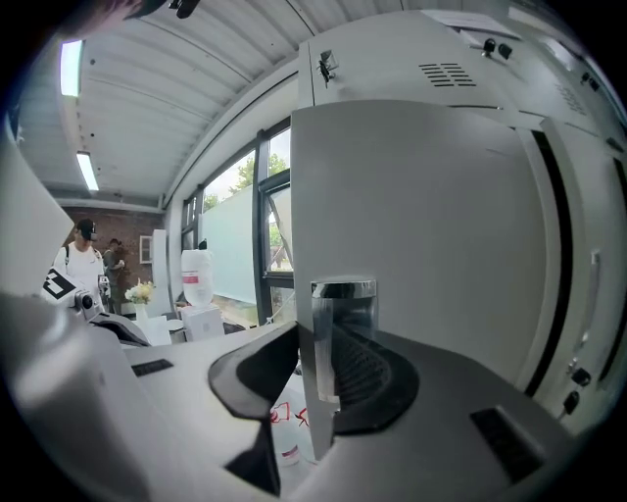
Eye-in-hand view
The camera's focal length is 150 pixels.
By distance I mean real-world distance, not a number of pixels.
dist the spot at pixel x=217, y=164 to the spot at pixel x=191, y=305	1.9 m.
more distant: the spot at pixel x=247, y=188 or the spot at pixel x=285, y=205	The spot at pixel x=247, y=188.
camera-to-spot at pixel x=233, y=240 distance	1.6 m.
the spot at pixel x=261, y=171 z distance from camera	1.3 m.
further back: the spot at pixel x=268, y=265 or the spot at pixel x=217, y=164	The spot at pixel x=217, y=164.
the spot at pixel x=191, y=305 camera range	1.0 m.
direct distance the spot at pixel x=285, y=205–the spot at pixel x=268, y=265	0.5 m.
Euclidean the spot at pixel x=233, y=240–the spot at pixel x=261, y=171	0.8 m.
